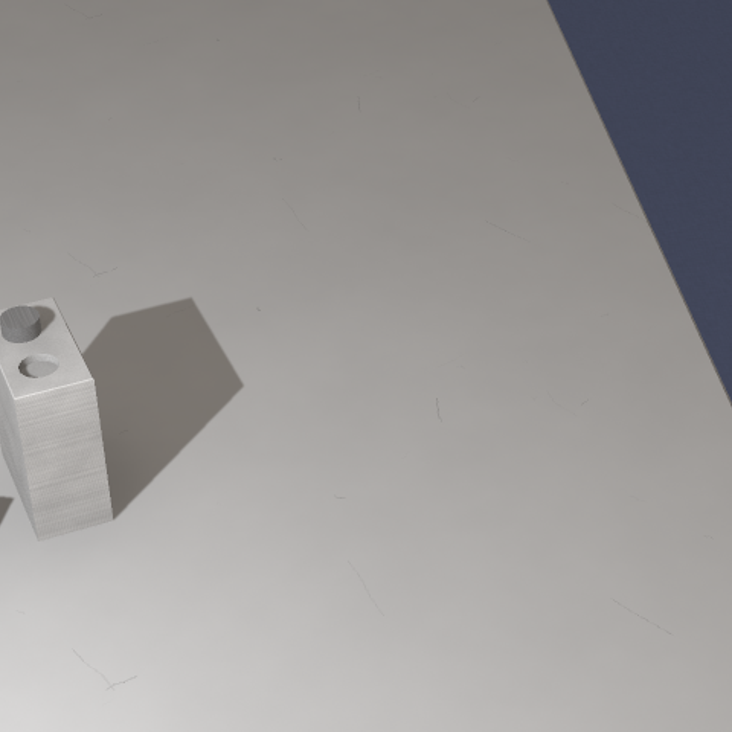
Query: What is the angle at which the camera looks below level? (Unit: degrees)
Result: 37
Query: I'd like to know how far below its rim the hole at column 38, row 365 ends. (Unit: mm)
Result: 4
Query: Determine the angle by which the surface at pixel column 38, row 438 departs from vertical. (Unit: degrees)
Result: 0
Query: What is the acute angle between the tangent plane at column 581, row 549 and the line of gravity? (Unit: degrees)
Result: 90
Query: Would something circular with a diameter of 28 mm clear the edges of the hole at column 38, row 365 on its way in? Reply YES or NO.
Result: NO.
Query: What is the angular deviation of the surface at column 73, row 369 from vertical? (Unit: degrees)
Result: 90
